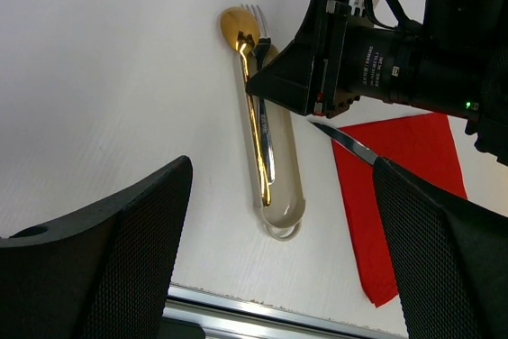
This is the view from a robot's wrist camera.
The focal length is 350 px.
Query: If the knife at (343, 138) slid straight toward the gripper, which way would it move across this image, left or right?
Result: left
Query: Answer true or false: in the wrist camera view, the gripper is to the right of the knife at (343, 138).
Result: false
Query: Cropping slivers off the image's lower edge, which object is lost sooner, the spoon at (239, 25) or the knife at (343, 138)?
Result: the knife
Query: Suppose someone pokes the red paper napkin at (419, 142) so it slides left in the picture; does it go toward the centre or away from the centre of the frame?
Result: toward the centre
